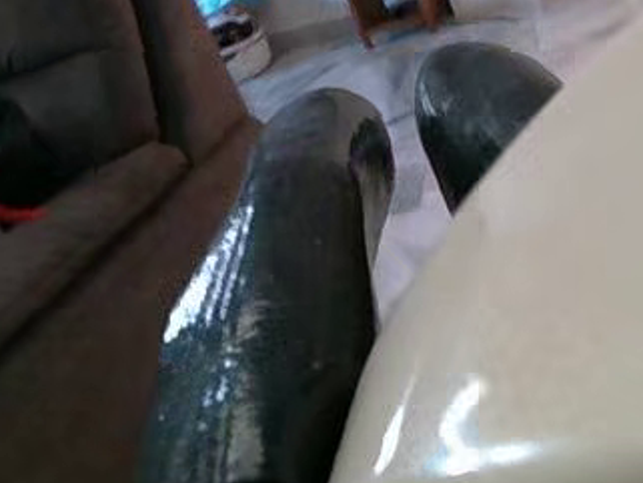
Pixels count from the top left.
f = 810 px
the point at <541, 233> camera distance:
7.8 cm.
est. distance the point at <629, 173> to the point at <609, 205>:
0.4 cm.
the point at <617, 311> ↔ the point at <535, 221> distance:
1.6 cm.
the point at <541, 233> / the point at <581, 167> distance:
0.8 cm.
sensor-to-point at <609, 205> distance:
7.4 cm.
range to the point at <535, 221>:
8.0 cm.
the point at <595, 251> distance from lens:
7.2 cm.
